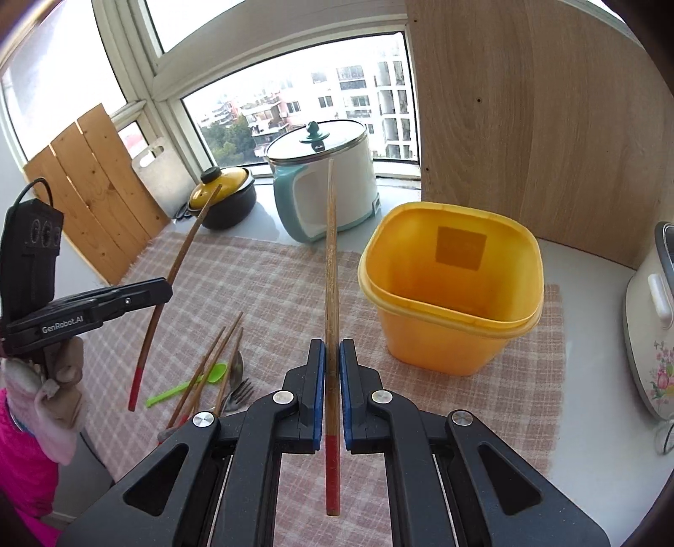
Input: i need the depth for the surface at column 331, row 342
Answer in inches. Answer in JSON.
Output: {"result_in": 4.7}
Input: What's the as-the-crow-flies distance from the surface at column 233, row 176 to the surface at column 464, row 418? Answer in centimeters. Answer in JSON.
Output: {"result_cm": 56.8}
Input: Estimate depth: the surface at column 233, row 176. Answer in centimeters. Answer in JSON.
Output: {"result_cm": 49.9}
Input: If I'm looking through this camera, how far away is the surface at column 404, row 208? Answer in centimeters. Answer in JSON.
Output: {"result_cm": 22.7}
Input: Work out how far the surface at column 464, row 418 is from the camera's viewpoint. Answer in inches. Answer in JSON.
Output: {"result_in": 2.5}
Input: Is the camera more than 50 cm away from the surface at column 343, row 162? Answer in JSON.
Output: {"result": false}
